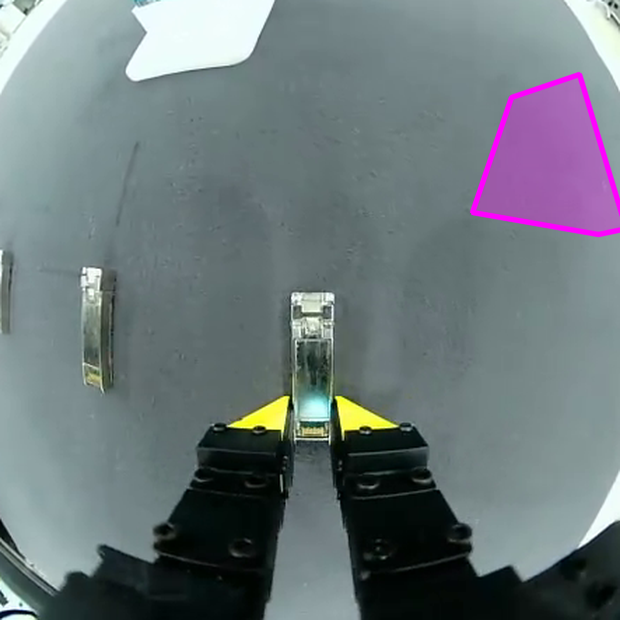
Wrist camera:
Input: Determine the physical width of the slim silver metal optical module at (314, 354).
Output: Looks like 0.015 m.
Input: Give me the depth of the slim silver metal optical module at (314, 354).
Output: The slim silver metal optical module at (314, 354) sits about 0.104 m away.
